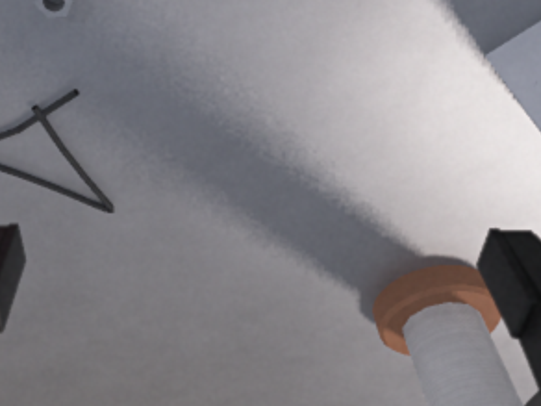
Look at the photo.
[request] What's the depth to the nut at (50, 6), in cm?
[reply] 27.0
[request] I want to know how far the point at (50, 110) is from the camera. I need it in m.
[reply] 0.315
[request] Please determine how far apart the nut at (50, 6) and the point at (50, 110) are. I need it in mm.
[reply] 64
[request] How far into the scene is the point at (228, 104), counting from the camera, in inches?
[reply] 13.1
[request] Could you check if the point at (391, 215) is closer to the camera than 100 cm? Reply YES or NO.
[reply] YES.
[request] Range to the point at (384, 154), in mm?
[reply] 378
